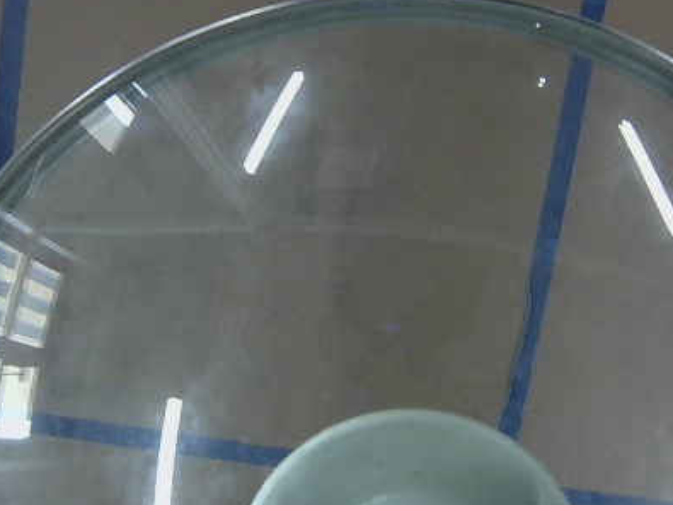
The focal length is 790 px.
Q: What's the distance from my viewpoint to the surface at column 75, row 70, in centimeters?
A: 32.9 centimeters
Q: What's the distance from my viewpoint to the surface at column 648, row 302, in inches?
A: 12.9 inches
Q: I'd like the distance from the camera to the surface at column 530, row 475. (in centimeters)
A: 14.9 centimeters
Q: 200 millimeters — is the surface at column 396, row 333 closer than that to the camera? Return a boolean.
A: False
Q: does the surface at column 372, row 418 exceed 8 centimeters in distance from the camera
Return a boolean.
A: True
